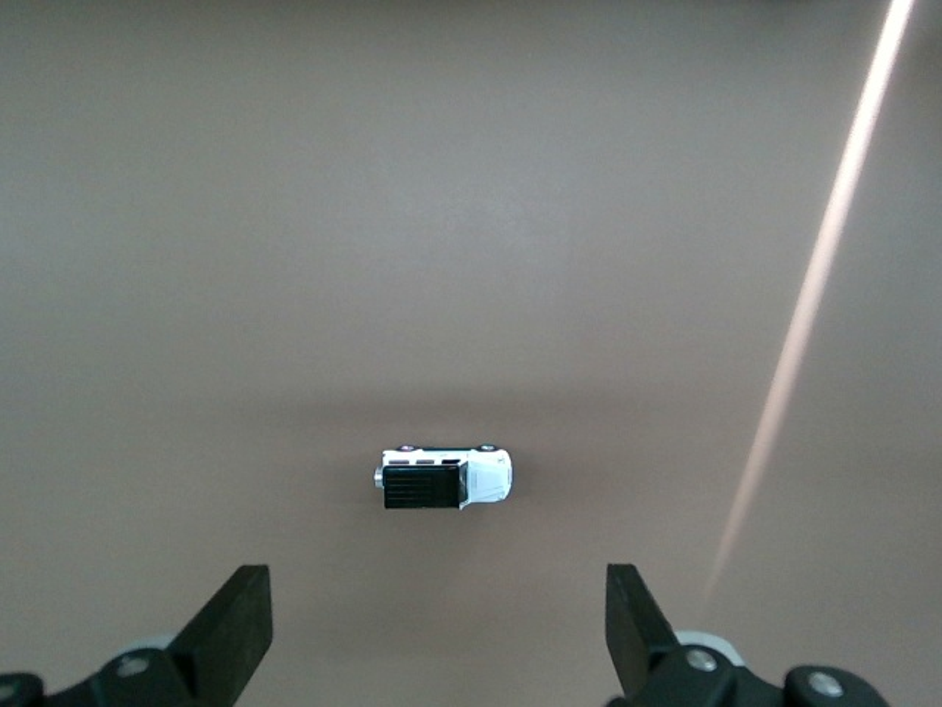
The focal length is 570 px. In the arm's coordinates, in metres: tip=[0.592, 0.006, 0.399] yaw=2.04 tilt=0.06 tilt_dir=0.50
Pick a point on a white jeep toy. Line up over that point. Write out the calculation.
White jeep toy: at (417, 477)
Where the gripper would land: (464, 362)
Gap right in the image ≈ -0.045 m
Gap up in the image ≈ -0.099 m
Image right, in the arm's axes = (cos(yaw), sin(yaw)) = (cos(2.04), sin(2.04)) = (-0.452, 0.892)
Image up, in the arm's axes = (-sin(yaw), cos(yaw)) = (-0.892, -0.452)
Move = gap right × image right + gap up × image up = -0.045 × (-0.452, 0.892) + (-0.099) × (-0.892, -0.452) = (0.109, 0.005) m
New position = tip + move = (0.592, 0.006) + (0.109, 0.005) = (0.701, 0.011) m
Distance to move = √(0.109² + 0.005²) = 0.109 m
Already lined up (within 0.02 m)? 0.109 ≥ 0.02, so no
